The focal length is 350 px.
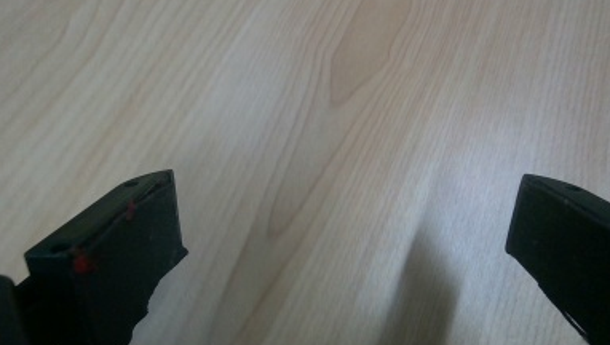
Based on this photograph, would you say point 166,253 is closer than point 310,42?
Yes

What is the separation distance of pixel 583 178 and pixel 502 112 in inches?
1.52

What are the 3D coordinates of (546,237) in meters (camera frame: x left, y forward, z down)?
(-0.053, 0.075, 0.014)

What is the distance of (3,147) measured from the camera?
0.462 ft

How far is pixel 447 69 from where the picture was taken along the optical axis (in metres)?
0.148

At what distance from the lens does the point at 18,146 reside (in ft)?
0.462

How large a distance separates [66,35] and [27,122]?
45mm

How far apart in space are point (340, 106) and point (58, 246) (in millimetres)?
109

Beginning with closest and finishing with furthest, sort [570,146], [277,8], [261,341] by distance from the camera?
1. [261,341]
2. [570,146]
3. [277,8]

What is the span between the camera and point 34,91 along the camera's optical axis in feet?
0.492

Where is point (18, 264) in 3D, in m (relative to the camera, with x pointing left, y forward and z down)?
(0.102, 0.124, 0.033)

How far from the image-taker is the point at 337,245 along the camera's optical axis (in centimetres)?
12.3

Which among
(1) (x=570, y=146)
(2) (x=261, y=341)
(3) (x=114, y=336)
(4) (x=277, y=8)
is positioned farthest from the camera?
(4) (x=277, y=8)

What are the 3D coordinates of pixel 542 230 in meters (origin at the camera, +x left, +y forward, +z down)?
(-0.053, 0.076, 0.013)

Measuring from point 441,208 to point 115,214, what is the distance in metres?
0.105

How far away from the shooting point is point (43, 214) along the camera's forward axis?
13.0cm

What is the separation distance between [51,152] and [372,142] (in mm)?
128

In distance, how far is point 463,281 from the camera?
11.7 cm

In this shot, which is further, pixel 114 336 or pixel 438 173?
pixel 438 173

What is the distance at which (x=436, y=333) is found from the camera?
112mm

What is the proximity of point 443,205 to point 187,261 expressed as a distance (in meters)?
0.094

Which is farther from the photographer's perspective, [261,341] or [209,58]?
[209,58]

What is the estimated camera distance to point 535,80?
0.476ft
